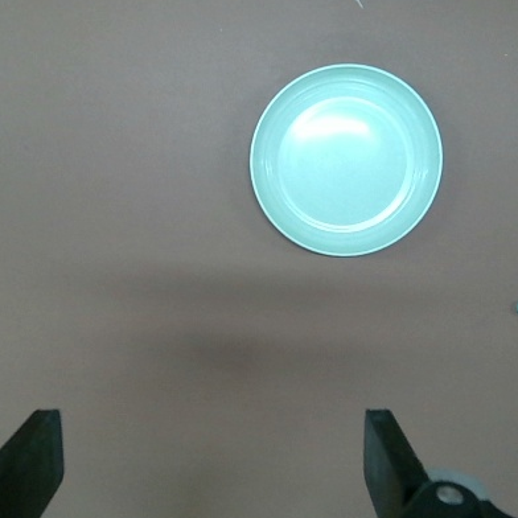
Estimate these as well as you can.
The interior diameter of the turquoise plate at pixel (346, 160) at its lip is 185 millimeters.
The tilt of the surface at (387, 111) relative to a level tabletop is 12°.
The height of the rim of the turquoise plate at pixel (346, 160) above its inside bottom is 16 millimeters.
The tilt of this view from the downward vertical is 10°.
